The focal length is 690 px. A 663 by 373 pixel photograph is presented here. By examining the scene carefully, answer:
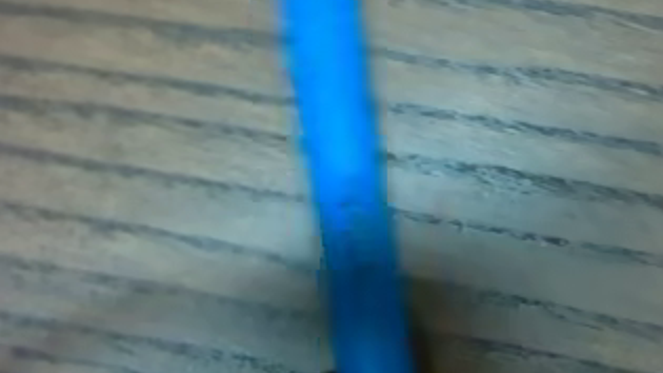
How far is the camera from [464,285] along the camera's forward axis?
0.349 ft

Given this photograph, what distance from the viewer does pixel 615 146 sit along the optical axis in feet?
0.355

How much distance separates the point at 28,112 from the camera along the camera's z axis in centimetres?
11.7

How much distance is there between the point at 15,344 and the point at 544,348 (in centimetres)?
8.2

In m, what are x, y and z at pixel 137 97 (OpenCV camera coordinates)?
(-0.032, -0.015, 0.116)

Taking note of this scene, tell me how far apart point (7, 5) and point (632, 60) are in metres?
0.107

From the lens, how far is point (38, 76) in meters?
0.118

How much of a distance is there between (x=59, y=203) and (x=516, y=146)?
2.94 inches

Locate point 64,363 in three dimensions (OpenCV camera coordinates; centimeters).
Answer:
(-4.1, 2.7, 10.9)

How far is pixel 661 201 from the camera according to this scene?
0.348 feet

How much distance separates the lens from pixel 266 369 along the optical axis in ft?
0.350

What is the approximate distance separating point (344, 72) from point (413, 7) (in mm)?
19

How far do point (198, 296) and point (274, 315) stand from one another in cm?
1.2

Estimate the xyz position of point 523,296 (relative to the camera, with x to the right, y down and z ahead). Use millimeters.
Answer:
(30, 17, 105)

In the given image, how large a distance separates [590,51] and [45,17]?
0.305ft

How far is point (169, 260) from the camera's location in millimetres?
111

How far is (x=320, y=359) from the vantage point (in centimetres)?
10.6

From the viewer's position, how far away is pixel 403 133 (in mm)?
111
